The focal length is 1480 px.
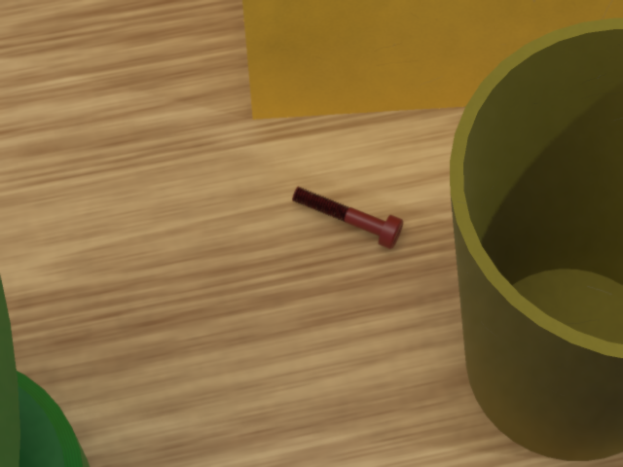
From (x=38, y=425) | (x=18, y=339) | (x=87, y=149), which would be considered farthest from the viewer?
(x=87, y=149)

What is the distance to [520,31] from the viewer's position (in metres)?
0.417

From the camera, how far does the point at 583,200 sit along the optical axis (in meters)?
0.394

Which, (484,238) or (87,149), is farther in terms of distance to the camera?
(87,149)

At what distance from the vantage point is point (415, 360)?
41.6 centimetres

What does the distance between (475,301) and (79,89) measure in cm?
17.3

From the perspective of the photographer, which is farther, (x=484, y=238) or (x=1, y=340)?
(x=484, y=238)

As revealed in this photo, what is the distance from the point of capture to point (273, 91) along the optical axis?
1.434 ft

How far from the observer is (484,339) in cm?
34.9

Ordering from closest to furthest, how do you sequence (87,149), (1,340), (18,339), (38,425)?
(1,340) < (38,425) < (18,339) < (87,149)

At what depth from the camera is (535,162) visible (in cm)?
37.3

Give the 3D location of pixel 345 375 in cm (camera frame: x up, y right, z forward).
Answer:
(-4.0, 0.9, 41.4)

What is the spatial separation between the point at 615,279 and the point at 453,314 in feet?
0.155

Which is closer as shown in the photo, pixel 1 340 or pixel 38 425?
pixel 1 340

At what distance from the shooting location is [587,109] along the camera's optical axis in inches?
14.19

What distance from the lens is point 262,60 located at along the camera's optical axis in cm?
42.2

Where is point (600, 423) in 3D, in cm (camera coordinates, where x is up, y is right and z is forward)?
(-4.6, 7.0, 35.7)

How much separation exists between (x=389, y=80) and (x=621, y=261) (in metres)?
0.086

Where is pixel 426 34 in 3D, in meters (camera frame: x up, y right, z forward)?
(0.056, 0.032, 0.415)

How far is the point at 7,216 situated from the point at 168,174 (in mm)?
49

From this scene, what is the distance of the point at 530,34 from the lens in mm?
418

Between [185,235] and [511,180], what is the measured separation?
10.7cm

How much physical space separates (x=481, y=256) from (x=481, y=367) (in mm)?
69
